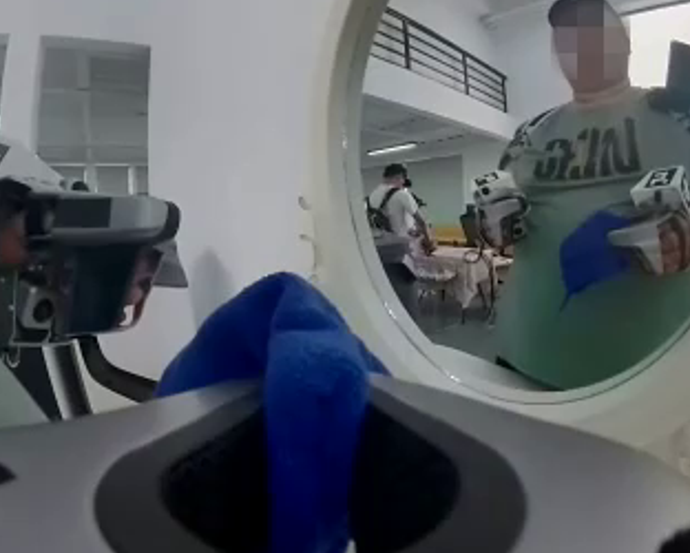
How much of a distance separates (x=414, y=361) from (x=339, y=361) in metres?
0.34

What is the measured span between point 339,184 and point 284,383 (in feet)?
1.34

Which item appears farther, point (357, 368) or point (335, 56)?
point (335, 56)

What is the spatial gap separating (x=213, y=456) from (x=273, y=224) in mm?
627

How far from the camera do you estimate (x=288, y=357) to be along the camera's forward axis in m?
0.09

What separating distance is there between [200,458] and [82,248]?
0.18 metres

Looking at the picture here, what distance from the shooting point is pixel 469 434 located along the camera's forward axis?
0.244ft

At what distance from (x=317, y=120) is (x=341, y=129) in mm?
39

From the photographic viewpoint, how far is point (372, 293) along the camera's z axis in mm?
459

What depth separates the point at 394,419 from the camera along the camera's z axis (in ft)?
0.28

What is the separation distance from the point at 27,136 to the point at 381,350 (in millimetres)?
2428

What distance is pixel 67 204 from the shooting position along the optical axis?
167 mm

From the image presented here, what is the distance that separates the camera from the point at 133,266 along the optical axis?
0.651 feet

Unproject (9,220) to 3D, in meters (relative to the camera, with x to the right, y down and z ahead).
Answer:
(-0.227, -0.027, 0.164)

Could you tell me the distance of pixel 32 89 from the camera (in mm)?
1375

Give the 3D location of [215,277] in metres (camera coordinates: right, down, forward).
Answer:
(-0.408, 0.012, 1.020)

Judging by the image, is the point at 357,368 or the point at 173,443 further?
the point at 357,368

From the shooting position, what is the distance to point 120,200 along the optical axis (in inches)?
7.07

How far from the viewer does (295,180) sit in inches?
22.78

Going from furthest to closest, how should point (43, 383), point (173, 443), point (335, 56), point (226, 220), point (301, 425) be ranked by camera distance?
point (226, 220)
point (43, 383)
point (335, 56)
point (301, 425)
point (173, 443)

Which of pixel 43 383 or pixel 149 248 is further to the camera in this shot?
pixel 43 383

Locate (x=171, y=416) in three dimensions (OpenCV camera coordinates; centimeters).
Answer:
(-4.2, 3.6, 7.6)

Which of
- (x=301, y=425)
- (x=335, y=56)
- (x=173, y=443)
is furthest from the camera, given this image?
(x=335, y=56)
